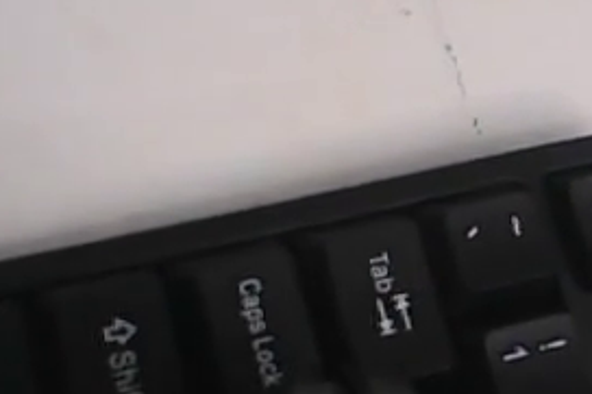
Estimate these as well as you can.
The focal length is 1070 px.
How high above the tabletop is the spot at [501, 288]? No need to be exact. Approx. 23 mm.
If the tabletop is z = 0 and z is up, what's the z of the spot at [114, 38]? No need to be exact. Approx. 0 mm.
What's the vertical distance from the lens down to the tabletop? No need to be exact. Approx. 166 mm.
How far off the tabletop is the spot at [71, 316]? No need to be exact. Approx. 20 mm.
